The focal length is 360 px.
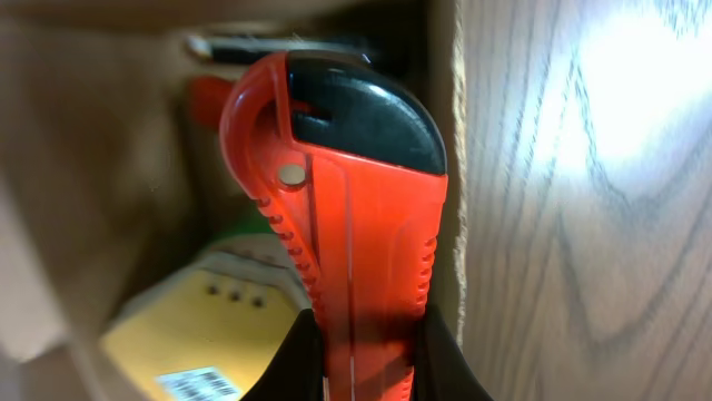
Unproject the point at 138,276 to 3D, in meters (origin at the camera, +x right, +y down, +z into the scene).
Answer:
(-0.100, 0.035, 0.164)

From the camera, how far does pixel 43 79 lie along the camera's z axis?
12.8cm

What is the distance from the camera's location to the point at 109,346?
141mm

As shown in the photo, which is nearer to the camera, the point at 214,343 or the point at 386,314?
the point at 386,314

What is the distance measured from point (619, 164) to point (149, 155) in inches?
9.48

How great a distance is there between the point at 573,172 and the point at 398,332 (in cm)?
16.3

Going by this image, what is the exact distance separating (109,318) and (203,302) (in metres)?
0.05

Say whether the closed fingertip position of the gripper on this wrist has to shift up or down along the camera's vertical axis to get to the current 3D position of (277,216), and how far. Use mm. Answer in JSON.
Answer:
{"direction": "up", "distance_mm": 31}

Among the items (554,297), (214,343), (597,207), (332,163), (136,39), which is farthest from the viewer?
(554,297)

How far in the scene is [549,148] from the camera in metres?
0.19

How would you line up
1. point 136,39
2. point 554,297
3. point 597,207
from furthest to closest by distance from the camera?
point 554,297 > point 597,207 > point 136,39

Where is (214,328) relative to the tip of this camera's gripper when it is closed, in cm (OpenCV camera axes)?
(-5.2, 1.3, 3.7)

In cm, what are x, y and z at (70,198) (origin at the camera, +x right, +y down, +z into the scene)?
(-10.9, -0.1, 13.5)

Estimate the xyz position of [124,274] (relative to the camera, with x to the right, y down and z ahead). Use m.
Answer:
(-0.102, 0.032, 0.156)

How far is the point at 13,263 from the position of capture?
0.22m

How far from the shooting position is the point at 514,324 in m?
0.23

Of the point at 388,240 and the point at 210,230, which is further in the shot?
the point at 210,230

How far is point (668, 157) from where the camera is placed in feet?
0.61

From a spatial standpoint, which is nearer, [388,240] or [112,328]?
[388,240]

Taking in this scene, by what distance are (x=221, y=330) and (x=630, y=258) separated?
0.728 ft

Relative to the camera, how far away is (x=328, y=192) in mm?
63

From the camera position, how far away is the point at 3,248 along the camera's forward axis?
0.22 metres

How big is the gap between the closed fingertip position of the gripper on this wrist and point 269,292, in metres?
0.04

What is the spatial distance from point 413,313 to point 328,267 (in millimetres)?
20

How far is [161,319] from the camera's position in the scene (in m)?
0.14

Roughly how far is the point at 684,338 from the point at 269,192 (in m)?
0.29

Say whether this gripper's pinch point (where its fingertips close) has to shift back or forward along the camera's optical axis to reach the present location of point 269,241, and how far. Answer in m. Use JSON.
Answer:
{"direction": "forward", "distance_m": 0.049}
